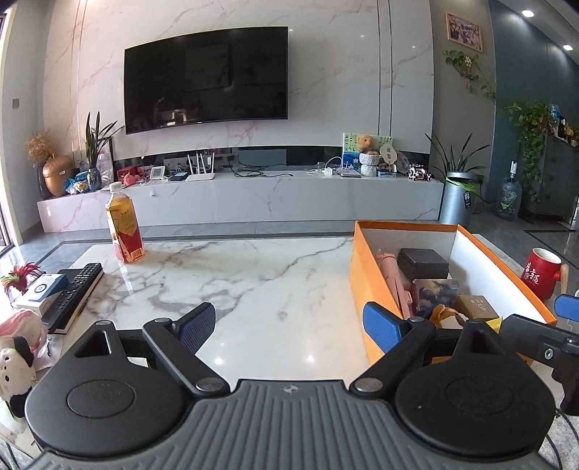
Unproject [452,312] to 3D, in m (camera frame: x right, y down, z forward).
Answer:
(0.213, 0.094, 0.301)

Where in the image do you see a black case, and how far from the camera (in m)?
[423,264], 0.397 m

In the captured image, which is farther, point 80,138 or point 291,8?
point 80,138

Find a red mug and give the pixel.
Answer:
[543,277]

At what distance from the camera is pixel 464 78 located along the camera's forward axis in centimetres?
161.7

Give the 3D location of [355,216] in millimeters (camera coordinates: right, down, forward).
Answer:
(446, -172, 1828)

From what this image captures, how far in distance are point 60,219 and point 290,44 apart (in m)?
2.282

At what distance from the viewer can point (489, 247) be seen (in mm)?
622

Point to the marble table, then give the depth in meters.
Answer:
(253, 282), 0.480 meters

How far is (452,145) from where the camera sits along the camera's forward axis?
185.3 centimetres

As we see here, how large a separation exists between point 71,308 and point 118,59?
2086 mm

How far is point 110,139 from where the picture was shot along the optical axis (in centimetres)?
167.4

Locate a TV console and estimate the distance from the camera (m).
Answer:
(253, 197), 1.733 m

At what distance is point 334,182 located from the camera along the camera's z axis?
172.5 cm

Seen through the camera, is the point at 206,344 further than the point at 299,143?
No

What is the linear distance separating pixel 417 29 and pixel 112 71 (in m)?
2.414

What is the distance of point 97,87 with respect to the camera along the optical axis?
148.2 cm

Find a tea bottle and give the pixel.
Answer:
(125, 226)

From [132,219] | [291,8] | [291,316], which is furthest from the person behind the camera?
[291,8]

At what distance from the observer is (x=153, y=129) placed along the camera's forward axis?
163.3 centimetres

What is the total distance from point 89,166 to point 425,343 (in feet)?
7.525

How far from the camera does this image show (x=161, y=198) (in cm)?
168.7

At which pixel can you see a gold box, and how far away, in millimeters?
[476, 307], 318 millimeters
